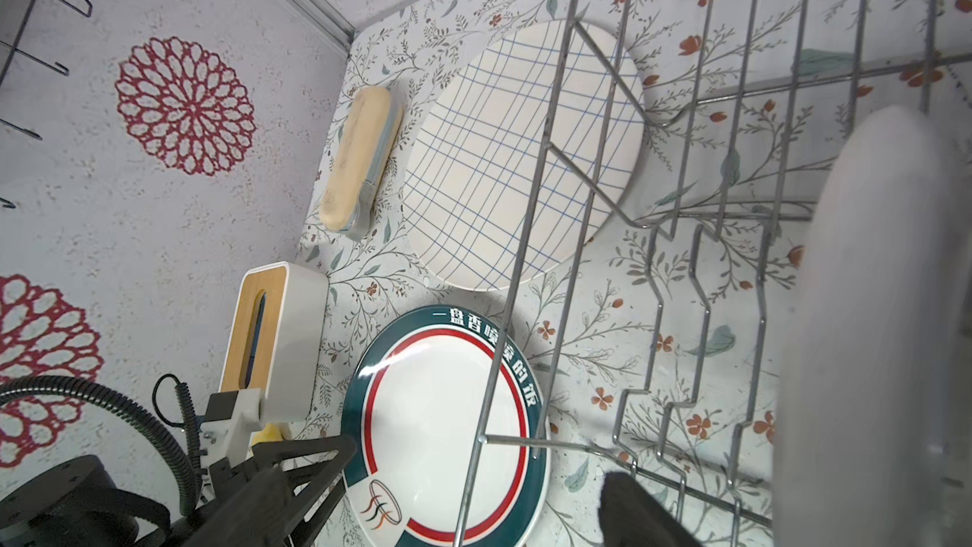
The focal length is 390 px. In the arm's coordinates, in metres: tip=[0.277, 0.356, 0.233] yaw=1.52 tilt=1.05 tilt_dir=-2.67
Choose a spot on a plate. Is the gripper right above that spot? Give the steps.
Plate: at (420, 377)
Going straight down, the gripper lands at: (659, 462)
Error right in the picture ≈ -0.197 m
Error up in the picture ≈ 0.066 m
Picture right, in the arm's axes = (cos(yaw), sin(yaw)) = (cos(1.52), sin(1.52)) = (0.051, 0.999)
Picture up, in the arm's axes = (-sin(yaw), cos(yaw)) = (-0.999, 0.051)
Move = error right * picture right + error up * picture up = -0.197 * (0.051, 0.999) + 0.066 * (-0.999, 0.051) = (-0.076, -0.193) m
New position = tip + move = (0.277, 0.356) + (-0.076, -0.193) = (0.201, 0.163) m
Length of the move = sqrt((-0.076)^2 + (-0.193)^2) = 0.207 m
Lined up (within 0.02 m)? 0.207 >= 0.02, so no
